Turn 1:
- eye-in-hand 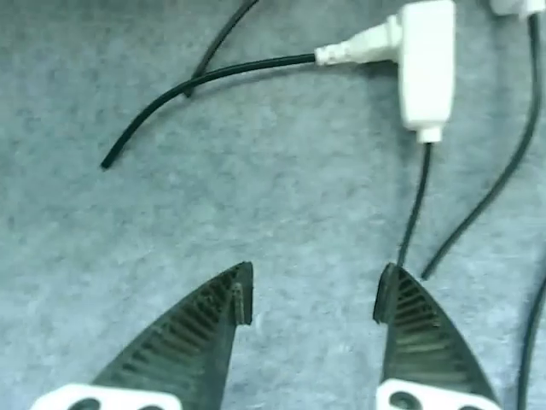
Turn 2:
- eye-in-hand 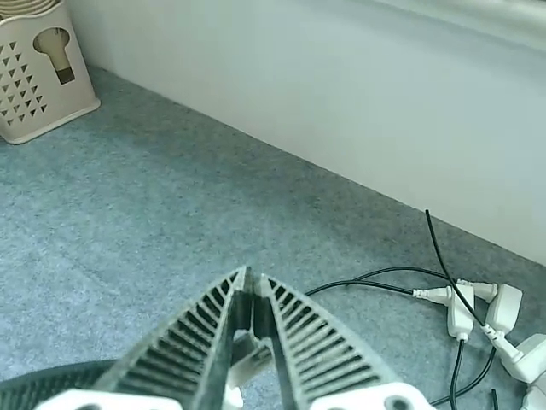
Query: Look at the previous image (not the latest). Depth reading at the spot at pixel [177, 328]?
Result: around 9.9 centimetres
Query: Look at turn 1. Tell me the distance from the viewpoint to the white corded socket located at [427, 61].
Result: around 16.1 centimetres
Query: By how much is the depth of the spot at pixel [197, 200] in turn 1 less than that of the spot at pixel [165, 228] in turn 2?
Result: 27.5 centimetres
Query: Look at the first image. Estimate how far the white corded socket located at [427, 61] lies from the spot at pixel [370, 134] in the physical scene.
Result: around 4.2 centimetres
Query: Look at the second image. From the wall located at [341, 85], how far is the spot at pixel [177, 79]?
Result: around 29.6 centimetres
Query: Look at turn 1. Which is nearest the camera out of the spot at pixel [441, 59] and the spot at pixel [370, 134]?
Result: the spot at pixel [441, 59]
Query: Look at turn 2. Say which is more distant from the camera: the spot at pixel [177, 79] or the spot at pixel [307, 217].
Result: the spot at pixel [177, 79]
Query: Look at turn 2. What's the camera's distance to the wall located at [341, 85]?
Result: around 46.6 centimetres
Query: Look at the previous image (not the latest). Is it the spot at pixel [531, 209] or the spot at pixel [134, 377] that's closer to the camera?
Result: the spot at pixel [134, 377]
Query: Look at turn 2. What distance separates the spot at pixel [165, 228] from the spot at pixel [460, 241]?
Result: around 36.9 centimetres
